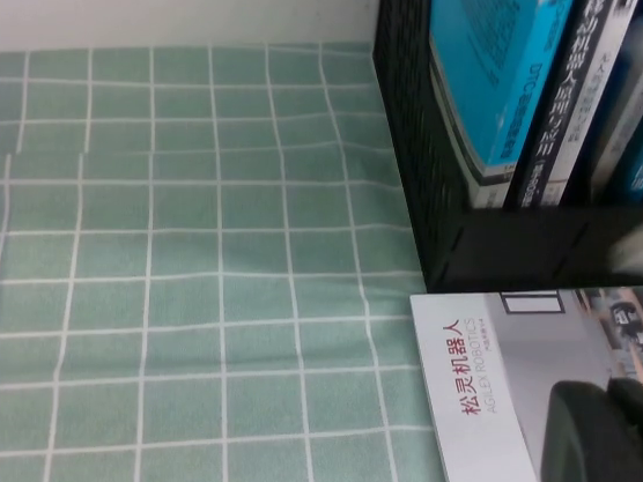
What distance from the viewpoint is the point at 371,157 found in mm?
575

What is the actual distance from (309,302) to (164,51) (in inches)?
11.25

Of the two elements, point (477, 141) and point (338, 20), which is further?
point (338, 20)

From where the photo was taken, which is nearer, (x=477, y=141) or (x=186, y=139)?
(x=477, y=141)

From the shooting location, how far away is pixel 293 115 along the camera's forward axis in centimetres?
60.0

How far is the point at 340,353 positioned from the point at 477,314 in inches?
3.87

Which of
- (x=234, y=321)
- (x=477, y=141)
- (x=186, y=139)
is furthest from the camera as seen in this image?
(x=186, y=139)

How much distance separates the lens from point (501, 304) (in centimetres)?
48.6

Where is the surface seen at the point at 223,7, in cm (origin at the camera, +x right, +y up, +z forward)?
(-8.3, 20.0, 61.2)

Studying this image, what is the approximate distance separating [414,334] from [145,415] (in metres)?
0.179

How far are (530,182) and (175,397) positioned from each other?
248mm

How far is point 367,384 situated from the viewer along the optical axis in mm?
444

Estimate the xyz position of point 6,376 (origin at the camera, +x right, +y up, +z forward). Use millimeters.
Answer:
(-188, -81, 427)

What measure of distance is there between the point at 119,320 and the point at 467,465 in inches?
9.28

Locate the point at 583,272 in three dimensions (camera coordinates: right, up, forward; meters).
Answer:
(0.186, -0.022, 0.498)

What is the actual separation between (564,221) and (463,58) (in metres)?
0.123

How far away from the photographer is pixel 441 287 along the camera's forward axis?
48.7 centimetres

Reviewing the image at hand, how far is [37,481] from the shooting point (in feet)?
1.282

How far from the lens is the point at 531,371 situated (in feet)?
1.501

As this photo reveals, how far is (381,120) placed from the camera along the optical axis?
60.5 cm

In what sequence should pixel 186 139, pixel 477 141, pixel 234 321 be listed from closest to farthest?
pixel 477 141, pixel 234 321, pixel 186 139

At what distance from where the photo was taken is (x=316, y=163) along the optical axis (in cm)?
56.3

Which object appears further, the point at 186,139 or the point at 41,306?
the point at 186,139
